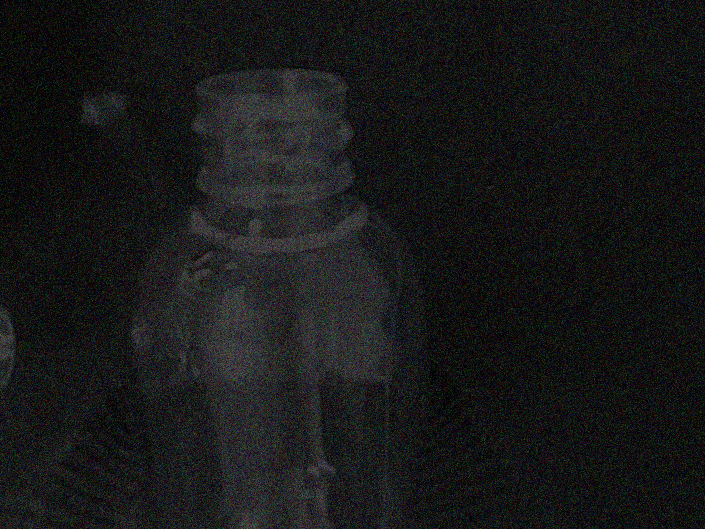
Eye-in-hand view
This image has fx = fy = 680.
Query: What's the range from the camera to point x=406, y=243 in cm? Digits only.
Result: 15.1
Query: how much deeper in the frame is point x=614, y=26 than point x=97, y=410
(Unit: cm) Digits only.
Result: 4.7
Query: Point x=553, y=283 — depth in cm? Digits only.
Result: 15.3
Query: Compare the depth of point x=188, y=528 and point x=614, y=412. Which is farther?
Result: point x=614, y=412
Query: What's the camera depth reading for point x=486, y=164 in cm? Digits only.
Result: 15.1
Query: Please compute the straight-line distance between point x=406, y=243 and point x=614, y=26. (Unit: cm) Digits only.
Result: 6.4
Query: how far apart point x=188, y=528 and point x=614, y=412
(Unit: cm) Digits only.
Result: 9.8
